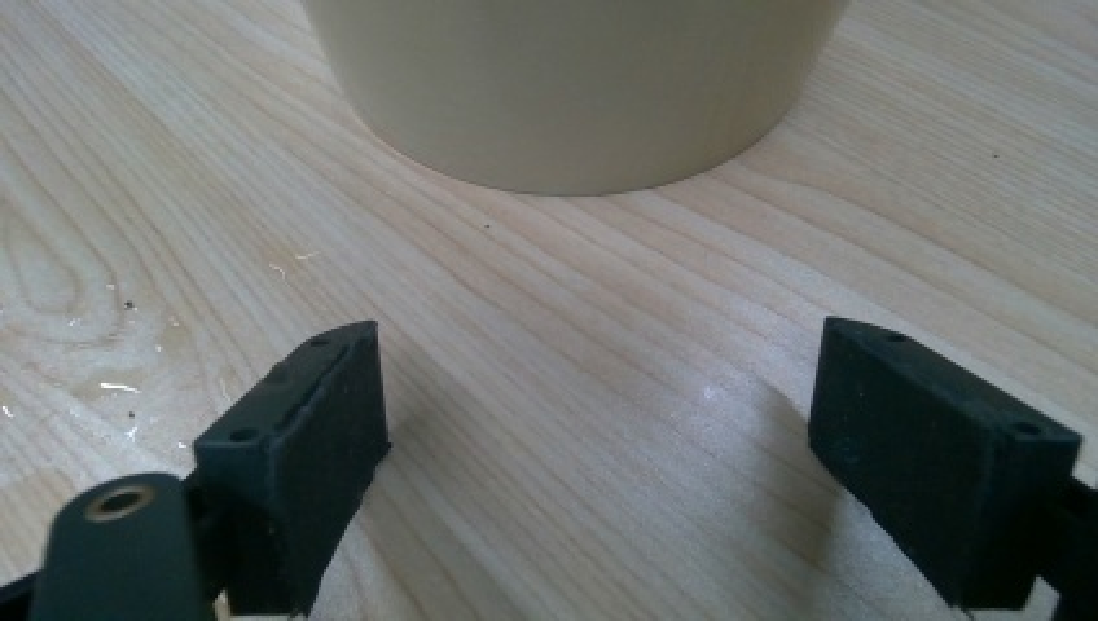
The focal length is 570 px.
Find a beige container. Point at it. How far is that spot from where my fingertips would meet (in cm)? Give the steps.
Where the fingertips would meet: pixel (592, 342), depth ≈ 11.2 cm
Beige container: pixel (542, 97), depth ≈ 10.6 cm
Forward = object depth - fingertip depth = 10.6 - 11.2 = -0.6 cm
Right of the fingertips ≈ -1.0 cm
Down from the fingertips ≈ -4.7 cm
Total distance = √(forward² + right² + down²) = √((-0.6)² + (-1.0)² + (-4.7)²) = 4.8 cm
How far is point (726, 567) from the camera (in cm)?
9.2
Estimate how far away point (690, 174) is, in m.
0.132
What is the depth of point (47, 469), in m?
0.099
